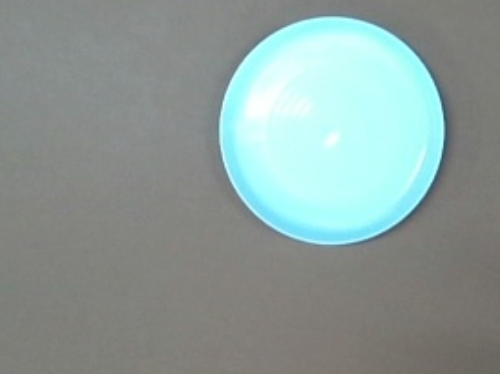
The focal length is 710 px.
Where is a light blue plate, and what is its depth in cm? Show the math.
Pixel: (333, 121)
Edge pixels: (332, 17), (332, 243)
Size in pixels = 243 − 17 = 226 px
Physical size ≈ 18.5 cm
Depth = focal length × physical size ÷ size in pixels = 710 × 18.5 ÷ 226 = 58.1 cm
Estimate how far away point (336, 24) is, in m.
0.574
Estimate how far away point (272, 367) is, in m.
0.626
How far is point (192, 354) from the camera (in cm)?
62.7
